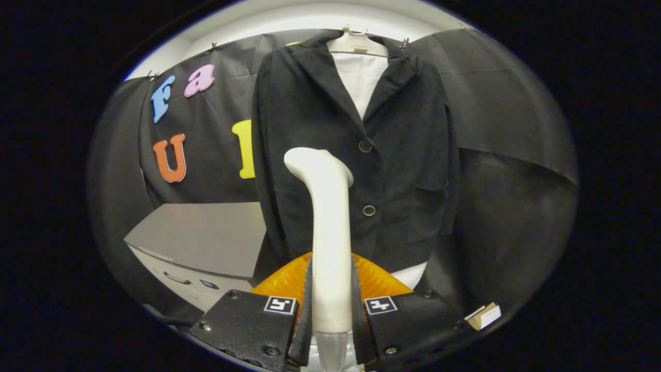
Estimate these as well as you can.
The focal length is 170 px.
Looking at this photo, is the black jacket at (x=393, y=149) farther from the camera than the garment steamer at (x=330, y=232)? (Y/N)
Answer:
Y
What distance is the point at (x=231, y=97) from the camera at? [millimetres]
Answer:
Close to 541 millimetres.
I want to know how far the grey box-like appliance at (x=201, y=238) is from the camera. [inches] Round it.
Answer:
Estimated at 11 inches.
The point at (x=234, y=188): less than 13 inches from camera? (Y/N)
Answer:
N
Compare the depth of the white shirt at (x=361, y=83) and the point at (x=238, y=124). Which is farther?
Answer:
The point at (x=238, y=124) is further.
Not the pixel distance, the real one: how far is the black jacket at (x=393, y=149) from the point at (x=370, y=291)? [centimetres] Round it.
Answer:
The distance is about 25 centimetres.
